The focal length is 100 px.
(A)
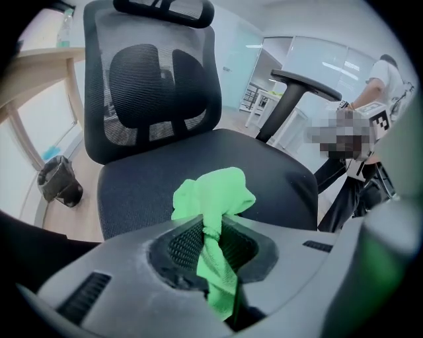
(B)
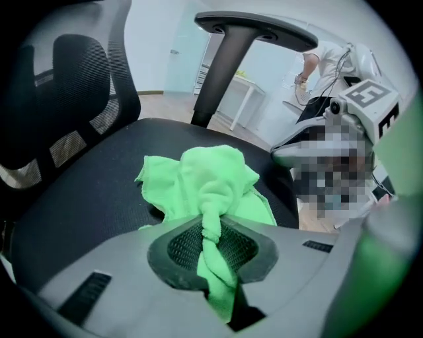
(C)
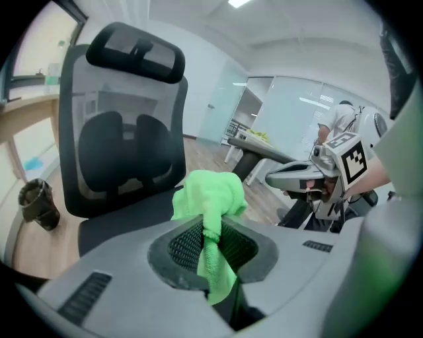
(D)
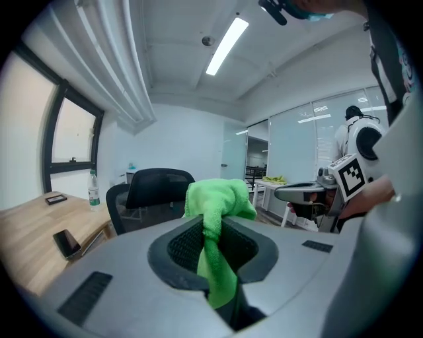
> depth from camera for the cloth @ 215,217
9.7 cm
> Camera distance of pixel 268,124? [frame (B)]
150.4 cm
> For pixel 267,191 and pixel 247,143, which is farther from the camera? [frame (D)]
Pixel 247,143
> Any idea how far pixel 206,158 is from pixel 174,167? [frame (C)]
147.4 cm
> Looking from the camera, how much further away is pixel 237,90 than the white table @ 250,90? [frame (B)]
51.7 cm
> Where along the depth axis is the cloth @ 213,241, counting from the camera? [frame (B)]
9.5 cm
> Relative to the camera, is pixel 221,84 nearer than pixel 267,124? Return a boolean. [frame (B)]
True
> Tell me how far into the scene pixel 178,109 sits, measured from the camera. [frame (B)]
144.3 cm
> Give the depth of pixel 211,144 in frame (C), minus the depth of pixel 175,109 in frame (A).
259.2 cm
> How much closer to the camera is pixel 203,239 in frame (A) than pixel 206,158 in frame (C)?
180.9 cm
